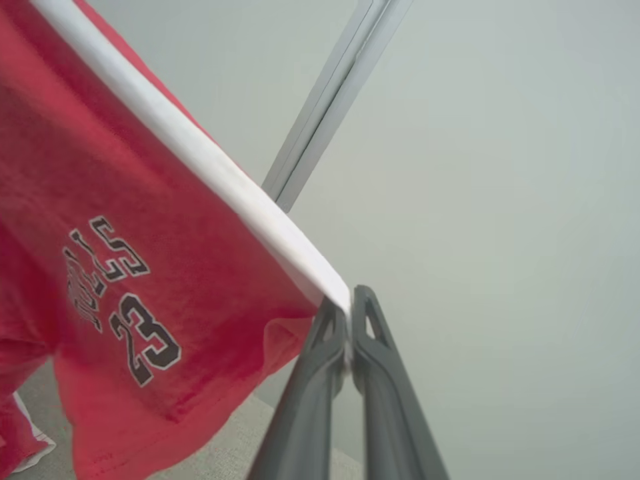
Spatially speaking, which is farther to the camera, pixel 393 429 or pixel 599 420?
pixel 599 420

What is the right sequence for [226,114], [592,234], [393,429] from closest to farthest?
[393,429] < [592,234] < [226,114]

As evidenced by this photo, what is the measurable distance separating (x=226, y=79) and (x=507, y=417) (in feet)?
2.757

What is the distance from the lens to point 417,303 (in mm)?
611

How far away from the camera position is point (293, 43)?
0.591 metres

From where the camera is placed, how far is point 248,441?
1.162ft

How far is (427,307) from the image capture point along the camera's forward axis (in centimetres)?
60.8

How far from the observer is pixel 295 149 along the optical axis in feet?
2.041

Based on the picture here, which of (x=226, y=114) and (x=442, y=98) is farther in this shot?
(x=226, y=114)

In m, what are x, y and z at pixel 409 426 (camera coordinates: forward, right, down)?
(0.057, 0.016, 0.034)

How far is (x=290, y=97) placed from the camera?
608 millimetres

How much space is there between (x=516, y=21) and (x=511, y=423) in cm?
71.4

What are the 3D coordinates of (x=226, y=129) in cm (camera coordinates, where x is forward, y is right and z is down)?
(64.5, -17.4, -20.6)

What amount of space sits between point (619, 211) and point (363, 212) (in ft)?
1.395

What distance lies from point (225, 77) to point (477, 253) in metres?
0.553

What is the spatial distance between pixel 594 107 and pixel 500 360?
1.498 feet

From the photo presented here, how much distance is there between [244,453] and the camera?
1.105 ft

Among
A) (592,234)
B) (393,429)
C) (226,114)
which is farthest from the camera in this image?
(226,114)

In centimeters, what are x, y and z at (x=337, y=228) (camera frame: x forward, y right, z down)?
(62.6, 3.2, -2.2)

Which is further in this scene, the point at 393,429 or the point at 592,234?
the point at 592,234

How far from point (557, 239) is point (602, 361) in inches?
9.83

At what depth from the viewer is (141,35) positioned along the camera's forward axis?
652mm

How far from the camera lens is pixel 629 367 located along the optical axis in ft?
1.745
